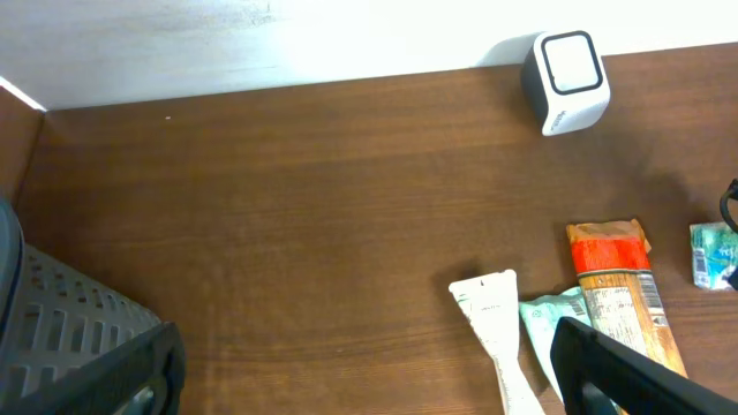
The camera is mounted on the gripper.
Checking: how far is pixel 250,87 from my camera right now? Give it in millimeters. Tell me briefly.

Looks like 617 millimetres.

How far off is pixel 220,377 from pixel 408,201? Give it in millimeters. Tell me briefly.

Around 322 millimetres.

Pixel 220,377 is how far from the camera? Give it in millimeters. Tell me briefly.

About 440 millimetres from the camera.

How far back from the lens is pixel 422,106? Give it in millimeters. Answer in a sentence.

I'd estimate 586 millimetres.

